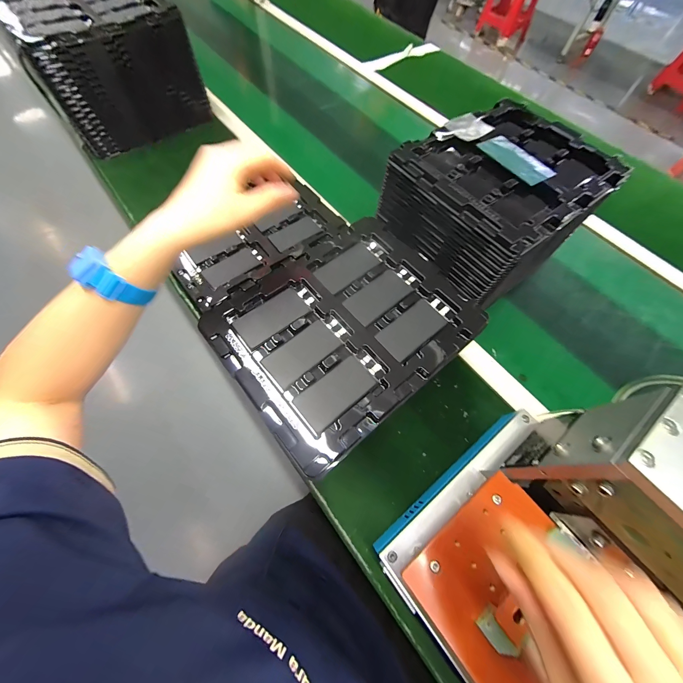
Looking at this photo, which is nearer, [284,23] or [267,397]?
[267,397]

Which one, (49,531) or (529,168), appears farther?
(529,168)

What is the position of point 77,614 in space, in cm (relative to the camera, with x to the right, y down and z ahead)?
(-14.4, 14.9, 15.6)

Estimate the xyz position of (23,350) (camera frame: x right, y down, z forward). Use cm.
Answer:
(-27.4, 0.8, 24.7)

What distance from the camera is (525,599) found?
0.514 ft

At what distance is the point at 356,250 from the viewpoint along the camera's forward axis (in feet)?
1.267

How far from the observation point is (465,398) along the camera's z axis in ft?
1.418

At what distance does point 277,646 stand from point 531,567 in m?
0.177

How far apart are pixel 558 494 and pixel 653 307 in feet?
1.713

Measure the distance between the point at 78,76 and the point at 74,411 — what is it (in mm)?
669

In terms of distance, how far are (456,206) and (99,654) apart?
1.538ft

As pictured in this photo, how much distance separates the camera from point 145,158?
0.648 meters

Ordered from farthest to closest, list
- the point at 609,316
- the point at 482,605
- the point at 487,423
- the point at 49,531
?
the point at 609,316 → the point at 487,423 → the point at 482,605 → the point at 49,531

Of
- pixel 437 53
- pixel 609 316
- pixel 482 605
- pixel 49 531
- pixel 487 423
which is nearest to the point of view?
pixel 49 531

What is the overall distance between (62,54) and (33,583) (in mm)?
818

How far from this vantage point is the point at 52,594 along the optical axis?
153 millimetres

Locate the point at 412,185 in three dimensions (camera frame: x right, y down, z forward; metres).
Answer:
(0.093, -0.206, 0.379)

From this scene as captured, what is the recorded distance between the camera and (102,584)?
6.77 inches

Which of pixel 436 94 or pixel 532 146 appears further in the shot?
pixel 436 94

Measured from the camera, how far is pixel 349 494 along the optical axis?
0.373 metres

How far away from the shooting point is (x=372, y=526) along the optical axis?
355 millimetres

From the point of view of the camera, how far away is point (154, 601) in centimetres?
18.3

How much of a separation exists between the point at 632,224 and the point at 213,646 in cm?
111.1
